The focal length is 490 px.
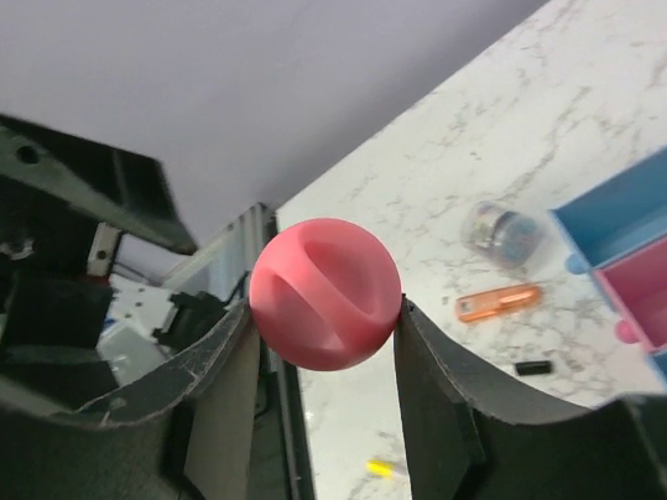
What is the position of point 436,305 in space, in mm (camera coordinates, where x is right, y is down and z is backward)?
(115, 62, -545)

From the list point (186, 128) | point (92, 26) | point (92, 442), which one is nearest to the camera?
point (92, 442)

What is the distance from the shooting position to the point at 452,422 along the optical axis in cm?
7.8

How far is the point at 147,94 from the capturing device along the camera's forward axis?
2.386 ft

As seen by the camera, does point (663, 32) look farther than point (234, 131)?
No

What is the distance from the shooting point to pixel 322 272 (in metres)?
0.123

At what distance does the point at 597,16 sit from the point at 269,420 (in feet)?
2.160

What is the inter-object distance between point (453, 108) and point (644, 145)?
0.889ft

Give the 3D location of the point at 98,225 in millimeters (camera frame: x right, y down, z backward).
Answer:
(-129, -13, -264)

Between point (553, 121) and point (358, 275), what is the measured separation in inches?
20.89

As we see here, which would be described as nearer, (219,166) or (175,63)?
(175,63)

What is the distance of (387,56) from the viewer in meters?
0.749

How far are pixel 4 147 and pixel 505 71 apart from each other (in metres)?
0.627

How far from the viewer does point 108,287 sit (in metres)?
0.271

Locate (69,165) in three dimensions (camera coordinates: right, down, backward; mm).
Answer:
(-122, -39, -222)

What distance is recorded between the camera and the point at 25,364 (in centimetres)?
23.7

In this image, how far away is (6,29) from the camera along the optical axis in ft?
2.078

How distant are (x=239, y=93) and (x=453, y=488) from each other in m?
0.749

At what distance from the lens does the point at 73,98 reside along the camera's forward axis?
0.714 metres

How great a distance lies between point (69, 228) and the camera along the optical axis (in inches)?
10.03

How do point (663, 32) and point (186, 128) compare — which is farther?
point (186, 128)

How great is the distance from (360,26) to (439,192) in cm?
28.7

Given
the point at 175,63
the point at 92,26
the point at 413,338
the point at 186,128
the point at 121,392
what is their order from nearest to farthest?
the point at 121,392 < the point at 413,338 < the point at 92,26 < the point at 175,63 < the point at 186,128
